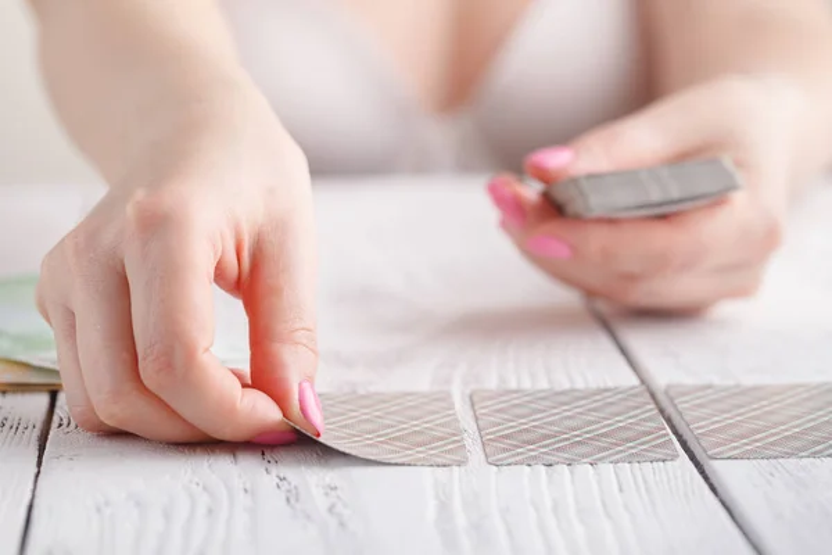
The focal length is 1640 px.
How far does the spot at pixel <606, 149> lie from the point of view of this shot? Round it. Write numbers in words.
Sixty-five centimetres.

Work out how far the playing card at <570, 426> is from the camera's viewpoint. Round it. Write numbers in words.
Fifty-one centimetres.

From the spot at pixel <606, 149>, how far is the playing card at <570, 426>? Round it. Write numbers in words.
Seventeen centimetres.

